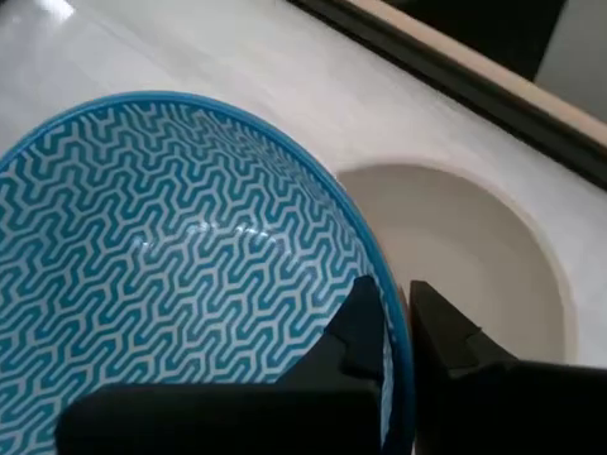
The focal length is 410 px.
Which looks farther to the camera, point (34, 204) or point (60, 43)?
point (60, 43)

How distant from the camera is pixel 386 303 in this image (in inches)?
3.49

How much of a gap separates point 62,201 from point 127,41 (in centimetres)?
37.7

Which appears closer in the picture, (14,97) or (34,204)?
(34,204)

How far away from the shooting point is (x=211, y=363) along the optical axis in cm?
14.0

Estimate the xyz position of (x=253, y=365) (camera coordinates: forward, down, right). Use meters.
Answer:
(0.134, 0.045, -0.016)

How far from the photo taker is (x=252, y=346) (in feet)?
0.445

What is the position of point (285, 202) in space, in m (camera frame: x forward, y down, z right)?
(0.128, -0.008, -0.005)

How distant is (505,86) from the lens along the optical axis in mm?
295

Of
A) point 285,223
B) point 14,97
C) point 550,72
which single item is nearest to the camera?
point 285,223

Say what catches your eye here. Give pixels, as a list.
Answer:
- cream bowl [476,253]

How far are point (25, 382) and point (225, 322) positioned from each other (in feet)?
0.222

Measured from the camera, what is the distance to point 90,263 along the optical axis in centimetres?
15.3

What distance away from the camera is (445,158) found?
1.010 feet

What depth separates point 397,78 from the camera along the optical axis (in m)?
0.335

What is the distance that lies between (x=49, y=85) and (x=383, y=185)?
41.1 centimetres

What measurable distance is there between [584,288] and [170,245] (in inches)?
10.57

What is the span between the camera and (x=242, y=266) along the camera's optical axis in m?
0.140
